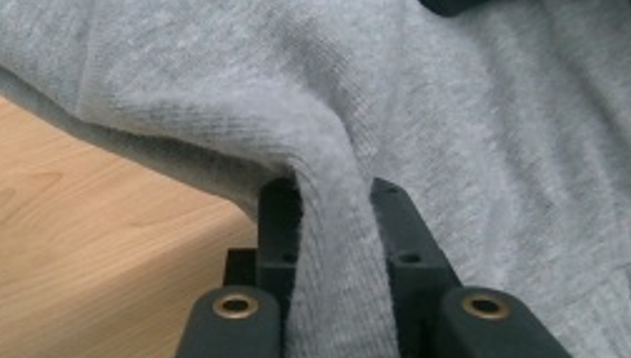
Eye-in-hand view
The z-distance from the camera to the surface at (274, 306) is 2.8 inches.
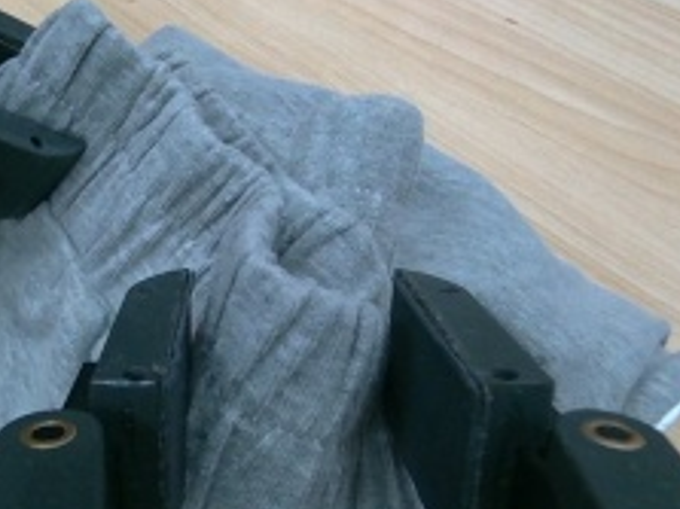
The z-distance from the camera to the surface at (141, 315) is 3.3 inches.
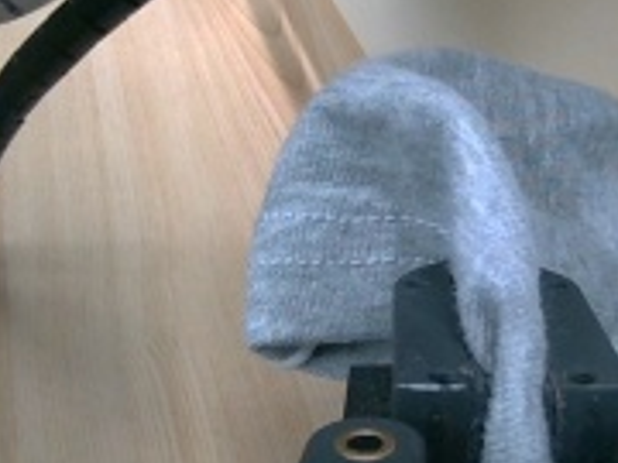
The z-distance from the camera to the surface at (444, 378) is 3.1 inches.
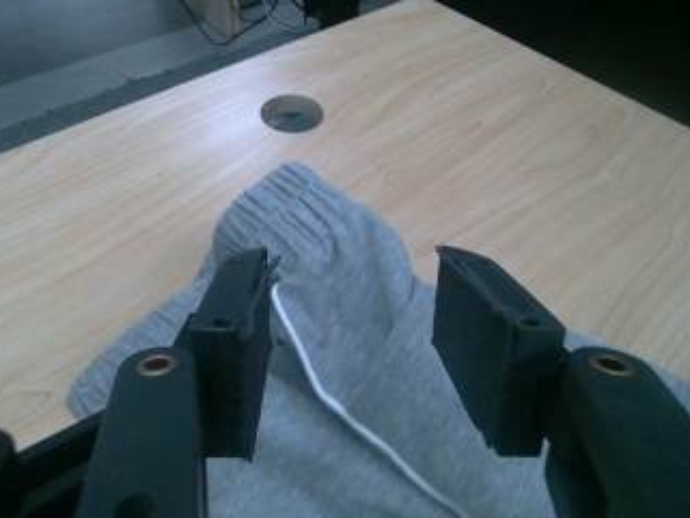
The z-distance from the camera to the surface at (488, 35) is 18.6 inches.
